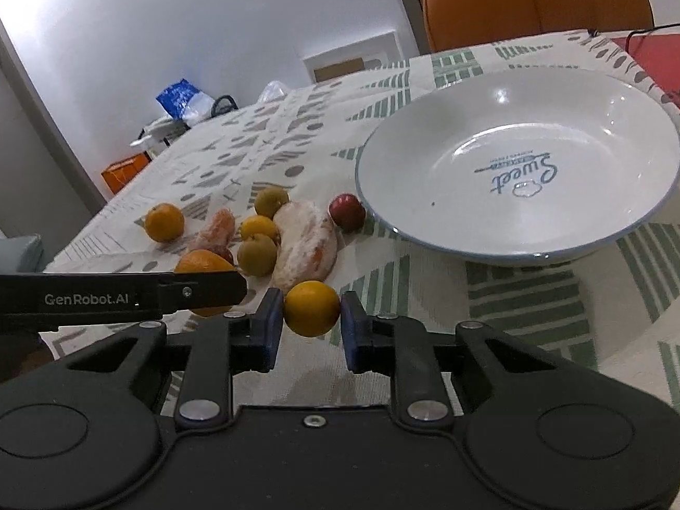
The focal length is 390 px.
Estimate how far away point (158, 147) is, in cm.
219.2
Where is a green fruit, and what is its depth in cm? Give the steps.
Pixel: (258, 252)
Endpoints: (257, 234), (257, 276)
Size in the image = 276 - 234 = 42 px
True size ≈ 2.7 cm
Distance from the camera = focal length × true size / size in the image = 390 × 2.7 / 42 = 25.1 cm
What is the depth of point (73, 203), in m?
2.530
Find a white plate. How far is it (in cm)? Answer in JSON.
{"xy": [539, 165], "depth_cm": 22.4}
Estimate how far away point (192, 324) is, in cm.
24.1
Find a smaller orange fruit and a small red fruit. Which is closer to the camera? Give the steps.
Smaller orange fruit: pixel (310, 306), depth ≈ 12.6 cm
Small red fruit: pixel (348, 212), depth ≈ 24.9 cm
Comparison: 12.6 < 24.9
Answer: smaller orange fruit
